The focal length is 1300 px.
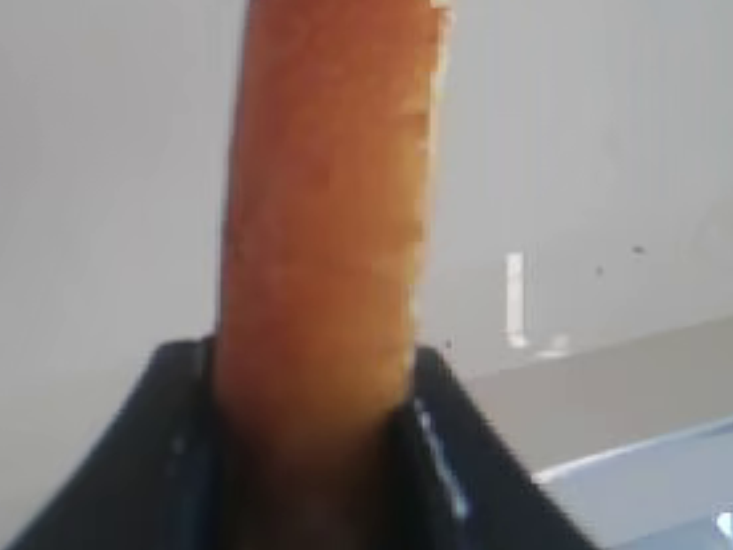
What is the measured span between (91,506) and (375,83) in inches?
1.37

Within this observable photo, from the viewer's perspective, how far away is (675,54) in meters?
0.257

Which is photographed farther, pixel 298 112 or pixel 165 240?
pixel 165 240

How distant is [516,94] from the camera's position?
0.245 metres

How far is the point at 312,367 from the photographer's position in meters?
0.097

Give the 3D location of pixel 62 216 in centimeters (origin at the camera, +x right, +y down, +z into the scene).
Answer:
(-5.1, -1.0, 21.6)

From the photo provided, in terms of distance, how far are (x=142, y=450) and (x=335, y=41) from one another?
33 millimetres

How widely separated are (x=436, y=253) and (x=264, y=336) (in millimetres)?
152

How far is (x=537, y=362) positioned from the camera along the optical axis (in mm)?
265

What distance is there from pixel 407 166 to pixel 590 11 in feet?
0.531

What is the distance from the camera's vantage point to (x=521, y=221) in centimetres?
25.4

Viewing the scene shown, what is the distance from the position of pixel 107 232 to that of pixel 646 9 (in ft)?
0.367

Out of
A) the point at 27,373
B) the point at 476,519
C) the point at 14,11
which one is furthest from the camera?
the point at 27,373

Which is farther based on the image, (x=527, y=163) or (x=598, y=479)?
(x=598, y=479)

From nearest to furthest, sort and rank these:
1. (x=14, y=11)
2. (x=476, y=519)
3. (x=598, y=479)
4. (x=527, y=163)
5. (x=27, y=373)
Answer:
(x=476, y=519) < (x=14, y=11) < (x=27, y=373) < (x=527, y=163) < (x=598, y=479)

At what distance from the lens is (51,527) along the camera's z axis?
0.286 feet

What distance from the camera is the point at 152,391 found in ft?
0.349

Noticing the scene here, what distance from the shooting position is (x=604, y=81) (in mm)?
252

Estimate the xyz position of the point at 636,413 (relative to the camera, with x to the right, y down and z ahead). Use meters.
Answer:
(0.050, 0.025, 0.255)

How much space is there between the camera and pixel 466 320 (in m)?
0.255

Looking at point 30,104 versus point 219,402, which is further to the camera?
point 30,104

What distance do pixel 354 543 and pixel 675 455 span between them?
187mm

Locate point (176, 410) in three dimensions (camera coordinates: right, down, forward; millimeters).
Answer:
(-15, 10, 103)
